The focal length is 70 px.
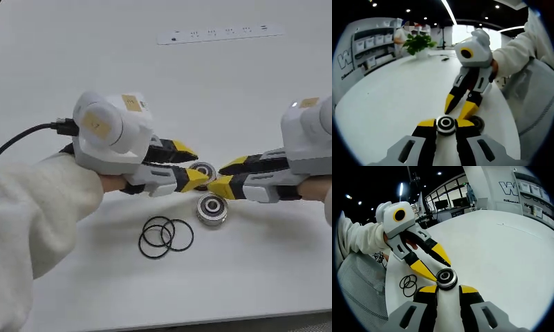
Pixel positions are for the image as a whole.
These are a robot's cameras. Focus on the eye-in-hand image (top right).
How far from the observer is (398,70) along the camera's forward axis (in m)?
0.467

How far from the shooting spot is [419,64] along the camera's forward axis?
545 mm

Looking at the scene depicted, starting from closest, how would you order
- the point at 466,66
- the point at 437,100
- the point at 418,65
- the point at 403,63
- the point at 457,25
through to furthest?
the point at 466,66
the point at 437,100
the point at 418,65
the point at 403,63
the point at 457,25

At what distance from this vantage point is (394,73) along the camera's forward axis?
419mm

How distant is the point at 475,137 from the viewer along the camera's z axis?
0.184ft

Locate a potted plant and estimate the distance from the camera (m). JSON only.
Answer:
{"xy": [419, 43], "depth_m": 0.612}

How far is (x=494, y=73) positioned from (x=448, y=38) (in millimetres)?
5444

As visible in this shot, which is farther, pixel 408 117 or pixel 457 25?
pixel 457 25

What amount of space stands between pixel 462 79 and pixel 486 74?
60mm

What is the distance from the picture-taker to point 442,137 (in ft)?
0.373

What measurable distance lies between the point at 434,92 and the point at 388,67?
713 mm

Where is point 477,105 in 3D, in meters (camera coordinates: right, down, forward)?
(0.061, 0.038, 0.124)

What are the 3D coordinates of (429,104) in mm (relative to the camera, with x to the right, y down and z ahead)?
(-42, 52, 192)

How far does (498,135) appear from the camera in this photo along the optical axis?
0.317 feet

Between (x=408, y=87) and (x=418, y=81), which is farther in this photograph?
(x=418, y=81)

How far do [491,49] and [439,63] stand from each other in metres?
5.432

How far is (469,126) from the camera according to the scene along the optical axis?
3.14 inches

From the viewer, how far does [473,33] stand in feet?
0.403
